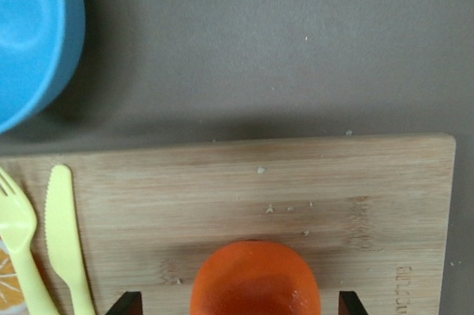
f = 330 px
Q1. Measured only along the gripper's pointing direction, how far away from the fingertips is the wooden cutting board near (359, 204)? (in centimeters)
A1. 4 cm

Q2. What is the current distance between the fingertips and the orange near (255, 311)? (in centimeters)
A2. 1 cm

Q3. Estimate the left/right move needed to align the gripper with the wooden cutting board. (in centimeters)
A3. right 7 cm

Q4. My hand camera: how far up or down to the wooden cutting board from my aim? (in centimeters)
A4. up 4 cm

